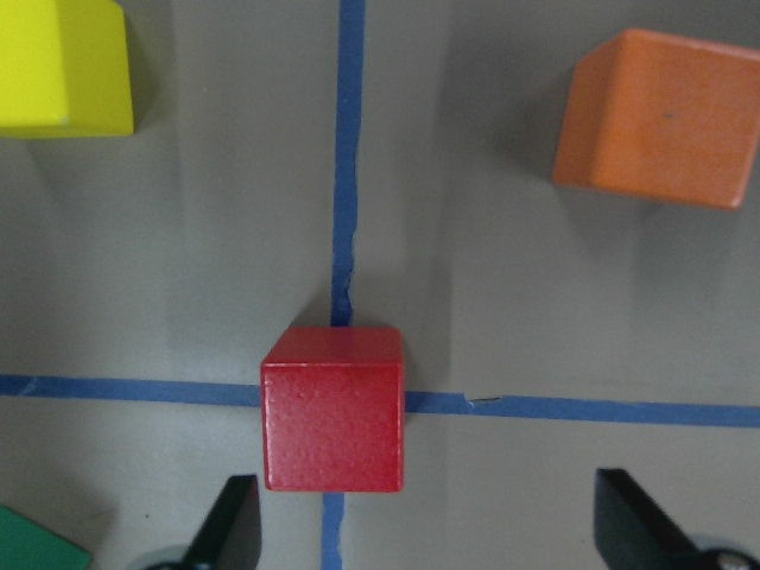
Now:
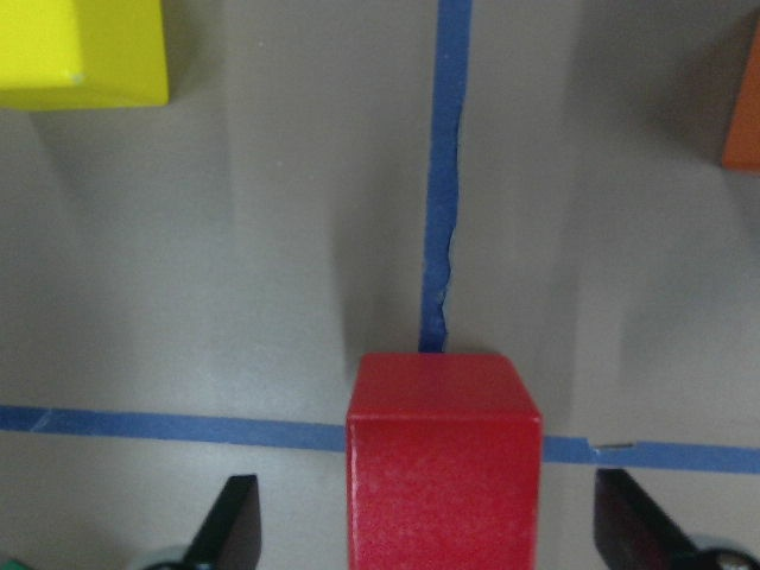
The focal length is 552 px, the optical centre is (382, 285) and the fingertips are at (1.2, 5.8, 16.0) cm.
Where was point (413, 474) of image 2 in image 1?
[311, 406]
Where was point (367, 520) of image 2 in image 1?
[277, 441]
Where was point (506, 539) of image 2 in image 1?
[380, 455]
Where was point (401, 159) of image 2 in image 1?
[313, 178]
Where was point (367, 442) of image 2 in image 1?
[276, 383]
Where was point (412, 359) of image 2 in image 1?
[323, 330]
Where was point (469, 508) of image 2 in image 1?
[352, 432]
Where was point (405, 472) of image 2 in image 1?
[305, 405]
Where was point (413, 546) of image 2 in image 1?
[312, 461]
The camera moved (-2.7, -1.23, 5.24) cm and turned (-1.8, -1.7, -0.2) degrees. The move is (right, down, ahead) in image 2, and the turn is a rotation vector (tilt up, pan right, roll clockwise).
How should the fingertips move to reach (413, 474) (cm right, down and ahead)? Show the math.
Match in image 1: (311, 406)
Lens distortion: small
Without the rotation = (311, 406) rotated by (1.8, 1.7, 0.2) degrees = (328, 387)
Parallax in y = 387 - 474 = -87 px
Pixels from centre = 387 - 285 = 102 px
Depth = (focal length * move down - pixels from centre * move ahead) / parallax = (552 * (-1.23) - 102 * 5.24) / (-87) = (-678.96 - 534.48) / (-87) = -1213.44 / (-87) = 13.9 cm
Right of the camera = (x - centre x) * depth / focal length = (413 - 382) * 13.9 / 552 = 0.8 cm
Down from the camera = (y - centre y) * depth / focal length = (474 - 285) * 13.9 / 552 = 4.8 cm
From the fingertips = (right, down, depth) - fingertips = (0.8, 4.8, 13.9) - (1.2, 5.8, 16.0) = (-0.4, -1.0, -2.1) cm
Would closing now pinch that exact spot? maybe
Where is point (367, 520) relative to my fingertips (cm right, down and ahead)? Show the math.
Match in image 1: (277, 441)
Lens distortion: small
Without the rotation = (277, 441) rotated by (1.8, 1.7, 0.2) degrees = (294, 421)
Parallax in y = 421 - 520 = -99 px
Pixels from centre = 421 - 285 = 136 px
Depth = (focal length * move down - pixels from centre * move ahead) / parallax = (552 * (-1.23) - 136 * 5.24) / (-99) = (-678.96 - 712.64) / (-99) = -1391.6 / (-99) = 14.1 cm
Right of the camera = (x - centre x) * depth / focal length = (367 - 382) * 14.1 / 552 = -0.4 cm
Down from the camera = (y - centre y) * depth / focal length = (520 - 285) * 14.1 / 552 = 6.0 cm
From the fingertips = (right, down, depth) - fingertips = (-0.4, 6.0, 14.1) - (1.2, 5.8, 16.0) = (-1.6, 0.2, -1.9) cm
Would closing now pinch that exact spot? yes
